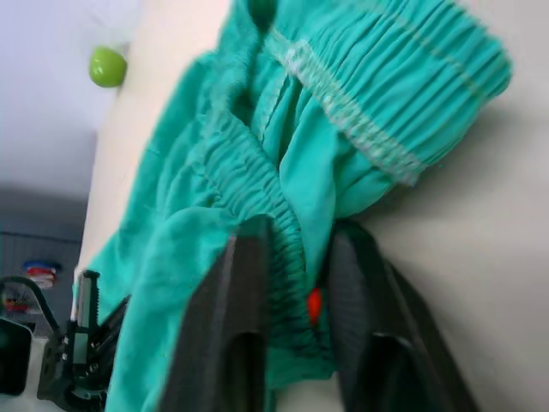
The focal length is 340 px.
Q1. Find the distance between point column 129, row 328 and the camera.
A1. 11.3 cm

Q2. Point column 411, row 27 further away than point column 97, row 80? Write 1 for yes and 0 for no.
A2. 0

Q3. Please tell me the depth of point column 450, row 290 as seen from the camera.
A3. 8.0 cm

Q4. Estimate the camera's range to point column 508, row 71.
A4. 6.6 cm

Q5. Can you tell if point column 197, row 73 is closer to the camera than point column 519, row 160? Write 1 for yes and 0 for no.
A5. 0

Q6. Give an estimate of the distance between point column 508, row 71 and point column 519, row 160.
A6. 1.9 cm

